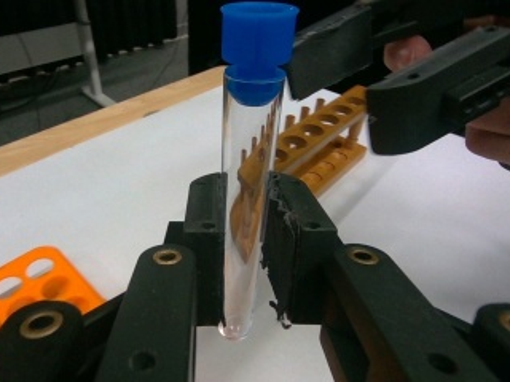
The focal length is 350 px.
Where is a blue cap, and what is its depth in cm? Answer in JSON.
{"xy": [257, 23], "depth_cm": 6.2}
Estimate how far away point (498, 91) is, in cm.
9.4
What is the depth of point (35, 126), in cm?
168.9
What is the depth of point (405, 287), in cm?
6.2
